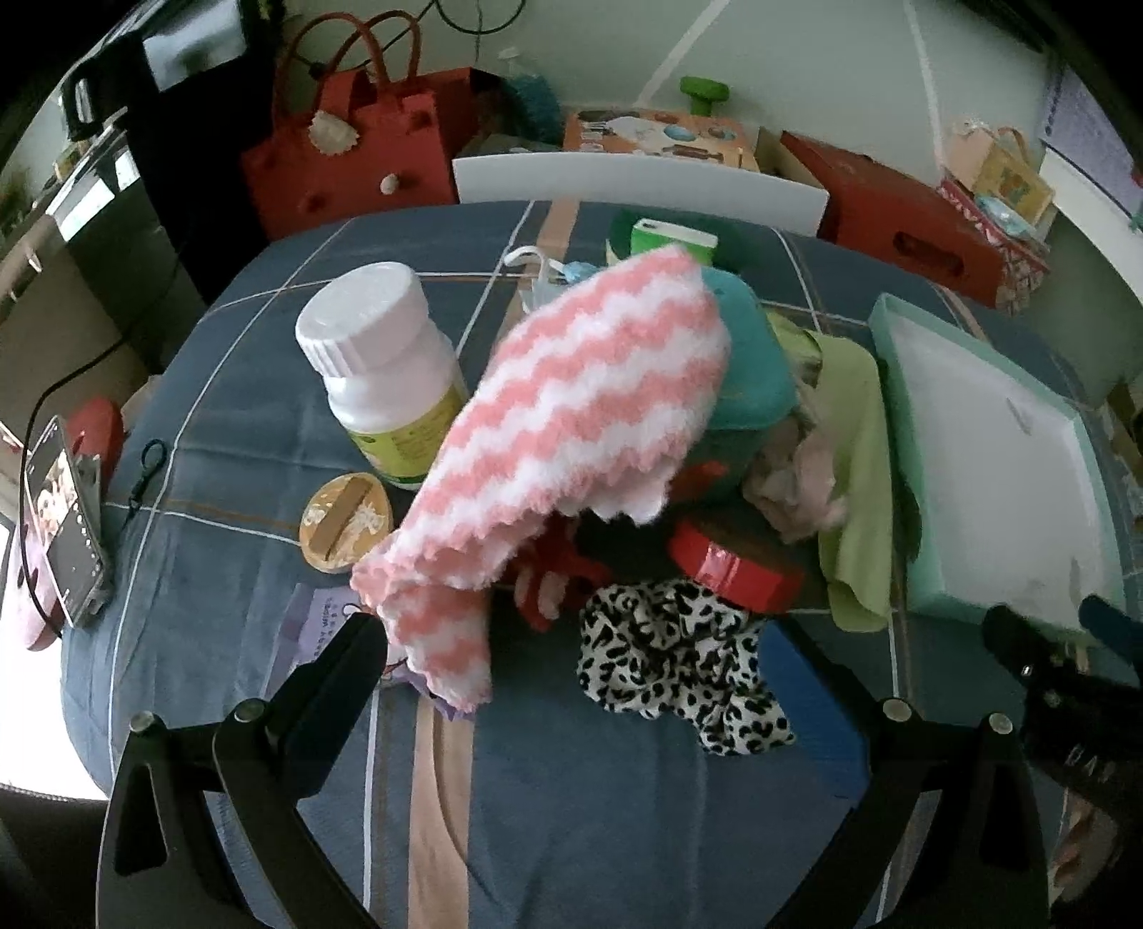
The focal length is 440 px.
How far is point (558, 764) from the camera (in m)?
0.149
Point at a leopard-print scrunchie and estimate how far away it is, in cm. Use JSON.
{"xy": [678, 664], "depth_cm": 15.1}
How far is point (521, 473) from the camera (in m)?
0.119
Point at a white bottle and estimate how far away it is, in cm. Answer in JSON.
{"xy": [380, 364], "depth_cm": 14.0}
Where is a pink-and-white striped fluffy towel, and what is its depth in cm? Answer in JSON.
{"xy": [571, 416], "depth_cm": 11.6}
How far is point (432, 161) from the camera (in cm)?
36.3
